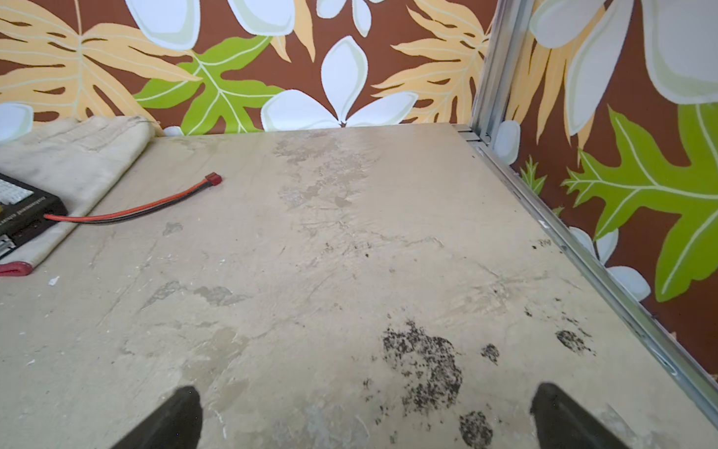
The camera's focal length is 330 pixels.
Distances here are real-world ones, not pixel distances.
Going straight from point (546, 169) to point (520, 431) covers 327 mm.
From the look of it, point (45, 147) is 360 mm from the camera.
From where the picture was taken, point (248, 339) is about 224 mm away.
